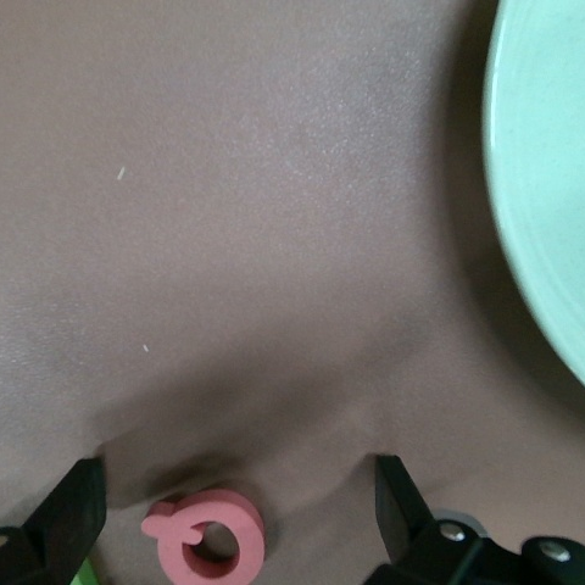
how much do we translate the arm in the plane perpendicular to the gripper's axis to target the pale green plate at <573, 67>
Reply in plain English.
The sideways and vertical offset from the gripper's axis to the pale green plate at <573, 67> is 9.6 cm right and 12.7 cm up.
